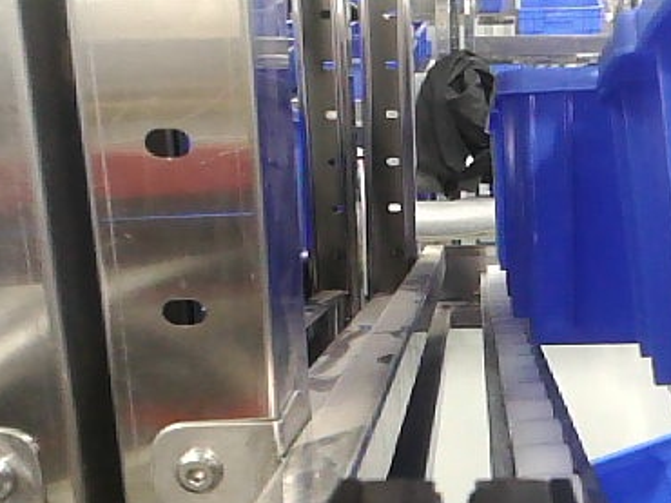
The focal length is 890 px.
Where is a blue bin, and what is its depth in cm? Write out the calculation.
Position in the image: (559, 207)
Opposite edges: (545, 67), (572, 342)
Size in pixels = √((572 − 545)² + (342 − 67)²) = 276 px
Actual size ≈ 16.6 cm
Depth = focal length × actual size ÷ size in pixels = 890 × 16.6 ÷ 276 = 53.5 cm
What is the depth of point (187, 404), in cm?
26.6
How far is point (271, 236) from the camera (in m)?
0.257
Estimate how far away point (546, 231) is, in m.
0.538
